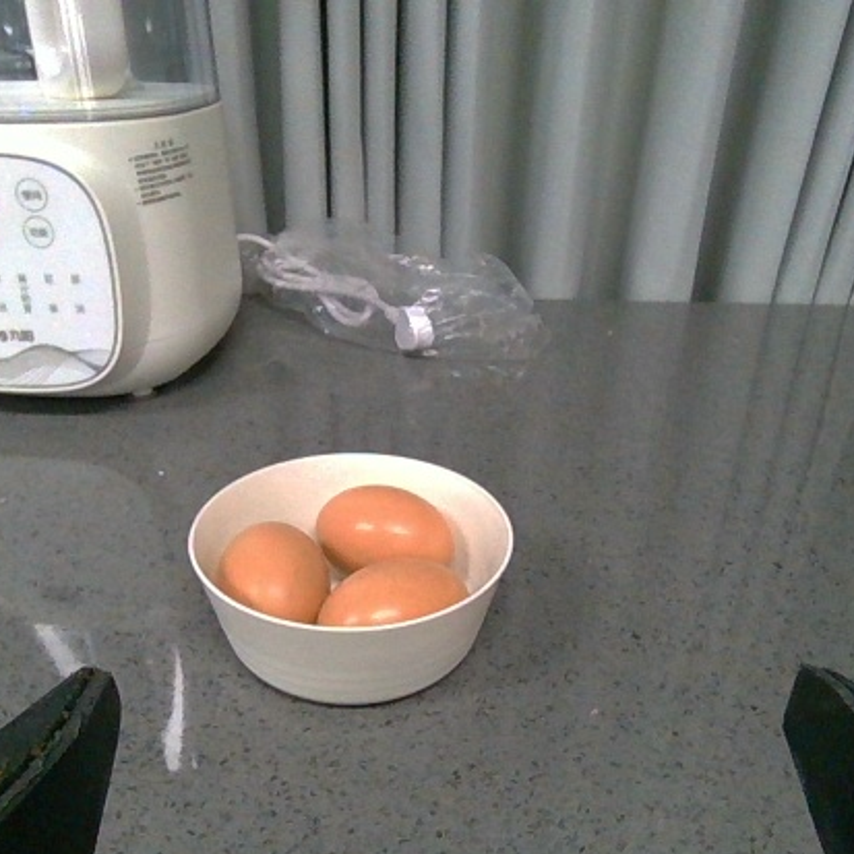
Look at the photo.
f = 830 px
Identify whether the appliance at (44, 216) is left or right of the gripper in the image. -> left
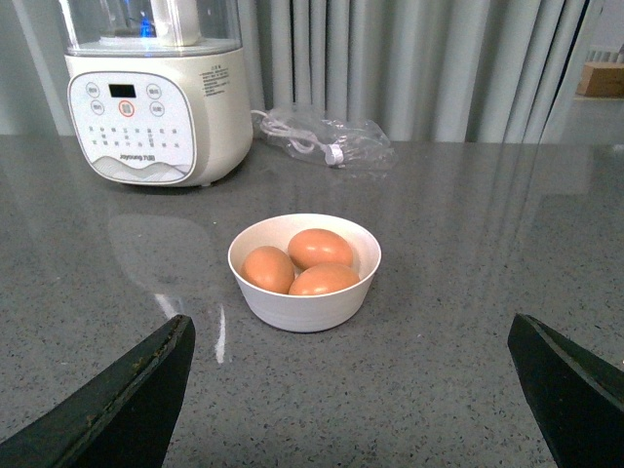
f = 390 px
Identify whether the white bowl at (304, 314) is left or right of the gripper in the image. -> left
